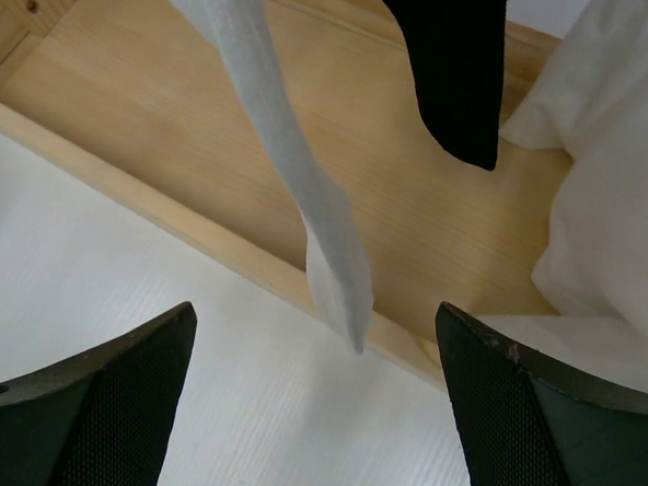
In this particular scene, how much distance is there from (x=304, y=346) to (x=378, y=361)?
50mm

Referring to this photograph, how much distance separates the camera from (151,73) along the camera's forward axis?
0.369 metres

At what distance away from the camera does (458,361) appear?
12.9 centimetres

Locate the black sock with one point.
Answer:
[451, 65]

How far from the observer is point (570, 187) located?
0.783ft

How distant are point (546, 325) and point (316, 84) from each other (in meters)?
0.245

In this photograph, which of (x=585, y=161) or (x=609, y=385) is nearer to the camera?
(x=609, y=385)

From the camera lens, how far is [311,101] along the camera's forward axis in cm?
34.4

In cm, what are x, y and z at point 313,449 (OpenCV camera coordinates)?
(-0.7, 13.0, 26.6)

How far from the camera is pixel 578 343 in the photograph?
0.198 meters

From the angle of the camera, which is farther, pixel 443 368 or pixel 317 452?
pixel 317 452

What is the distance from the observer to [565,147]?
0.279 meters

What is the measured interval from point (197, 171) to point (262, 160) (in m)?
0.051

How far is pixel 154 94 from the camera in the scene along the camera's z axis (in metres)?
0.362

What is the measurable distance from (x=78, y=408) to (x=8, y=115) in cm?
32.0

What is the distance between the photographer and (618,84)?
0.695 feet

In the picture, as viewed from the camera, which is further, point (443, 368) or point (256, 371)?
point (256, 371)

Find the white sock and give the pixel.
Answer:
[302, 162]

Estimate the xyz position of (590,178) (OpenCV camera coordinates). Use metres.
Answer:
(0.140, -0.034, 0.224)
